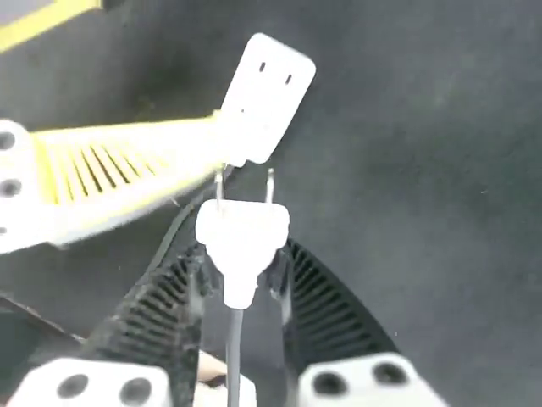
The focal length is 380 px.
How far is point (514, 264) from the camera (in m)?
0.222
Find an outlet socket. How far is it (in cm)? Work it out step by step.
Position in the image: (267, 93)
Endpoints: (228, 89), (290, 121)
Apparent size = sqrt((290 - 228)^2 + (121 - 89)^2) = 70 px
Real size: about 3.0 cm
Distance = focal length * real size / apparent size = 380 * 3.0 / 70 = 16.3 cm
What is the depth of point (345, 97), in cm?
18.1
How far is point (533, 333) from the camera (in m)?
0.246
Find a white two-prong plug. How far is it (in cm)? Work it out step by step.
Position in the image: (241, 229)
Endpoints: (197, 239), (286, 239)
Apparent size = 286 - 197 = 89 px
Real size: about 2.8 cm
Distance = focal length * real size / apparent size = 380 * 2.8 / 89 = 12.0 cm
